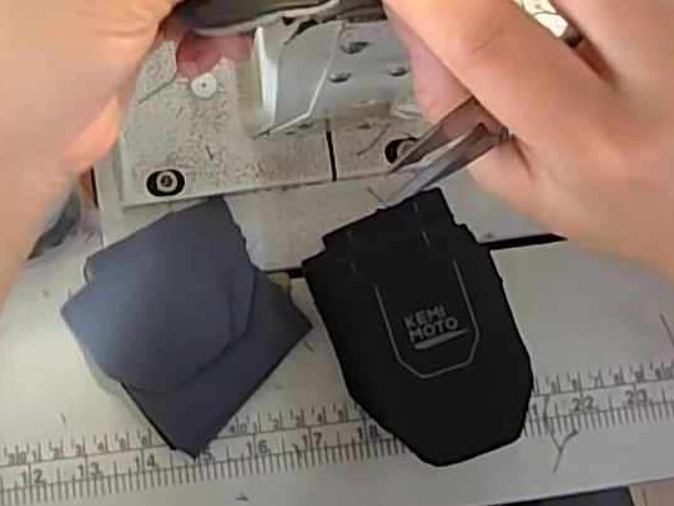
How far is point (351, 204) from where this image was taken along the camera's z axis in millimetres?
361

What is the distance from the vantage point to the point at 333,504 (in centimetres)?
34.1

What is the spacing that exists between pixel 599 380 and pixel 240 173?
0.193m

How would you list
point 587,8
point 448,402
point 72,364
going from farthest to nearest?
point 72,364 → point 448,402 → point 587,8

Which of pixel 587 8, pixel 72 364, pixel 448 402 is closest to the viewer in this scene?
pixel 587 8

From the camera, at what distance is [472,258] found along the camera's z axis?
317 millimetres

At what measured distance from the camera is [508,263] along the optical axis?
0.356 meters

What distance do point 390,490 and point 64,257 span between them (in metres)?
0.185

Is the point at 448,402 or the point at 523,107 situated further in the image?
the point at 448,402

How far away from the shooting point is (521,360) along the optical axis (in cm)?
31.9

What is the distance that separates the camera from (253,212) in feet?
1.174

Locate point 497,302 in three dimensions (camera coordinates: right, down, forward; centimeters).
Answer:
(6.6, 2.1, 31.7)

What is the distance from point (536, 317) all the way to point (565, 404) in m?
0.042

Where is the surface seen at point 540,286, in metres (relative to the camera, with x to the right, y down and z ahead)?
(0.094, 0.016, 0.357)

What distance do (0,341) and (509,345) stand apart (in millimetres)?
230

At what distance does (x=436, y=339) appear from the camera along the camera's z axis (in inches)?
12.35

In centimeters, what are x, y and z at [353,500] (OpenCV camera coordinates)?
(0.8, 11.1, 34.2)

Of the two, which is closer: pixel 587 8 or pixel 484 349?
pixel 587 8

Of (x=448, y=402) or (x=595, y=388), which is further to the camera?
(x=595, y=388)

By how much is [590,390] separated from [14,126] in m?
0.282

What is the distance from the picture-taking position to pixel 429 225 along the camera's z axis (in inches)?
13.39

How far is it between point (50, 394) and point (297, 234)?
0.135 meters

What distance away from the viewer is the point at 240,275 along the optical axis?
0.344 meters
